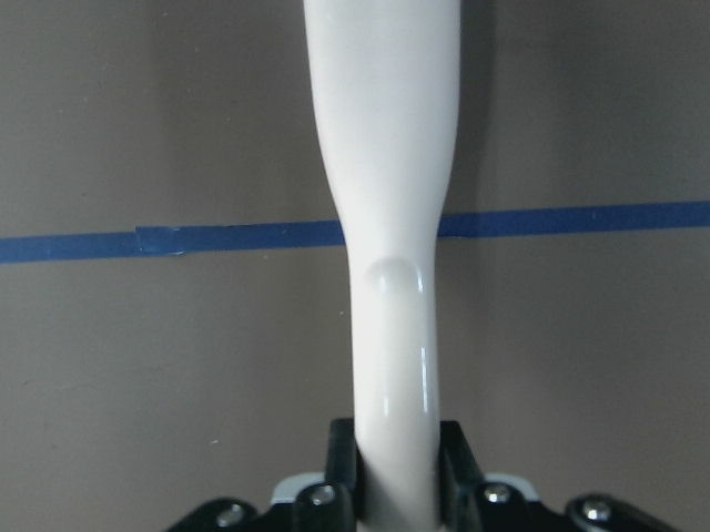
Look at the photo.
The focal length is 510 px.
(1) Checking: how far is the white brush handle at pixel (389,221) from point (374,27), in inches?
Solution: 1.8in.
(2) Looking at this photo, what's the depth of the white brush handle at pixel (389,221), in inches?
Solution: 5.0in.
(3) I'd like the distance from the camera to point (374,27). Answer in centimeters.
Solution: 11.8cm.
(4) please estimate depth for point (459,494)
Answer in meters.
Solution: 0.119m.
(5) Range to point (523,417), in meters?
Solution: 0.214m.
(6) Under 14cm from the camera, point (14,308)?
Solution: No.
